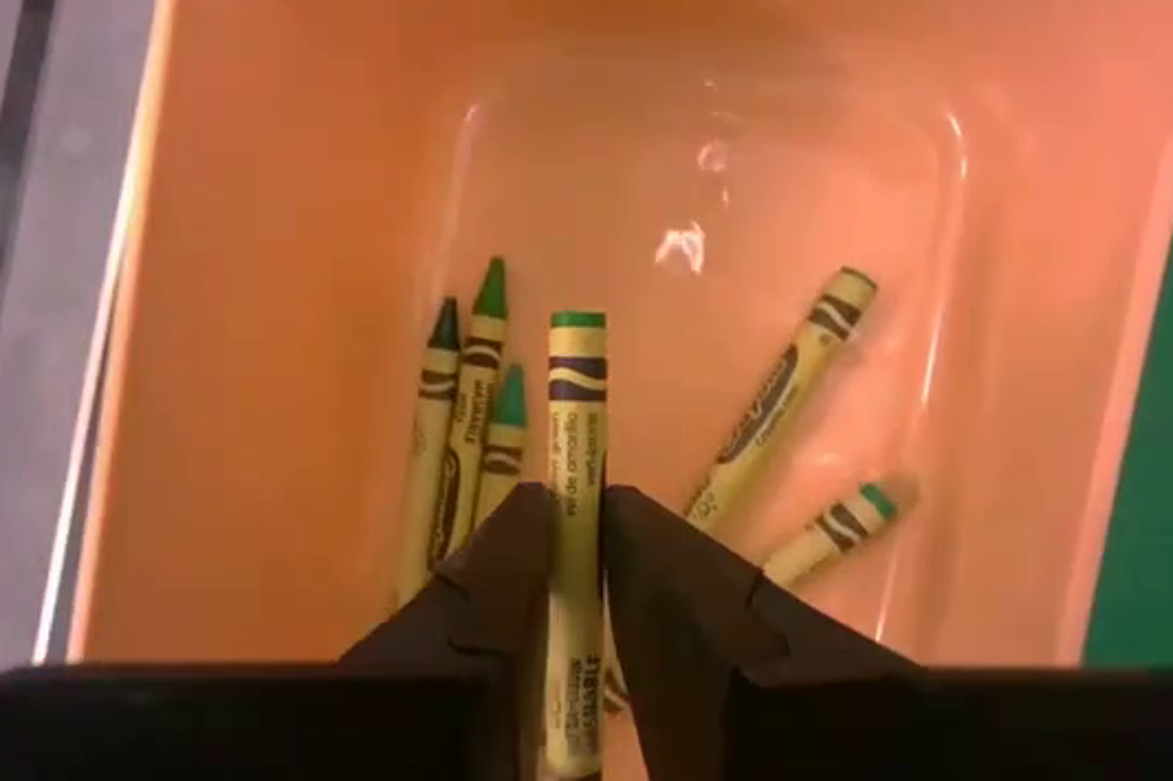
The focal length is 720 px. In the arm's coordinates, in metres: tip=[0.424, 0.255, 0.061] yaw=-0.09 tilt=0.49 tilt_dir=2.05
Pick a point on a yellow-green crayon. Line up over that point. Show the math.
Yellow-green crayon: at (571, 485)
Going straight down, the gripper lands at: (623, 489)
Gap right in the image ≈ 0.000 m
Gap up in the image ≈ 0.005 m
Image right, in the arm's axes = (cos(yaw), sin(yaw)) = (cos(-0.09), sin(-0.09)) = (0.996, -0.090)
Image up, in the arm's axes = (-sin(yaw), cos(yaw)) = (0.090, 0.996)
Move = gap right × image right + gap up × image up = 0.000 × (0.996, -0.090) + 0.005 × (0.090, 0.996) = (0.000, 0.005) m
Target = tip + move = (0.424, 0.255) + (0.000, 0.005) = (0.424, 0.260) m
Distance to move = √(0.000² + 0.005²) = 0.005 m
Lined up to begin with (within 0.02 m)? 0.005 < 0.02, so yes
